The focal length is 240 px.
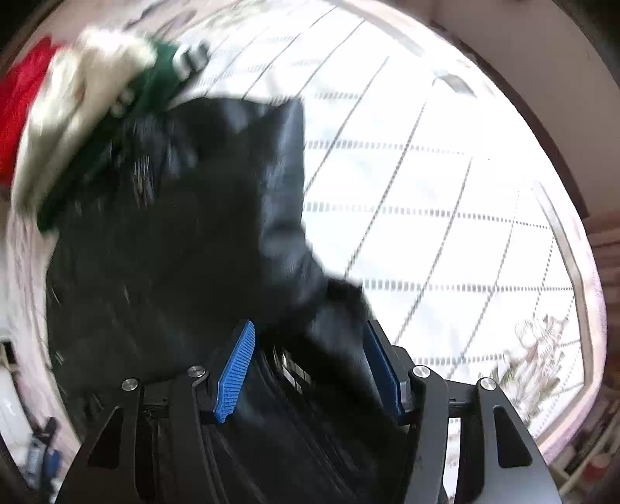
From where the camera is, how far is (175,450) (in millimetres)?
41

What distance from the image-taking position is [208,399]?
0.216 feet

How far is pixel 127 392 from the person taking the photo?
2.29 inches

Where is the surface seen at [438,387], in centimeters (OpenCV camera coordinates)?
(4.4, 4.2, 6.6)

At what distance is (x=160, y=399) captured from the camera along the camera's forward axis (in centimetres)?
6.2

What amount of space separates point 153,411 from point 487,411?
0.112 metres

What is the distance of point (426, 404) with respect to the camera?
0.059m

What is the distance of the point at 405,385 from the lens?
0.072 metres

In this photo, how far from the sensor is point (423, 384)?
6.9 cm

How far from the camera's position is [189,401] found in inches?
2.40

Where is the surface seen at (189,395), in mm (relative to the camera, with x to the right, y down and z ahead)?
(-40, 43, 64)

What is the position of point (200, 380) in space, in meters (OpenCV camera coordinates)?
(-0.039, 0.041, 0.073)

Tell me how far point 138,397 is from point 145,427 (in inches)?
0.47

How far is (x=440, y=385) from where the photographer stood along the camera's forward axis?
0.067m
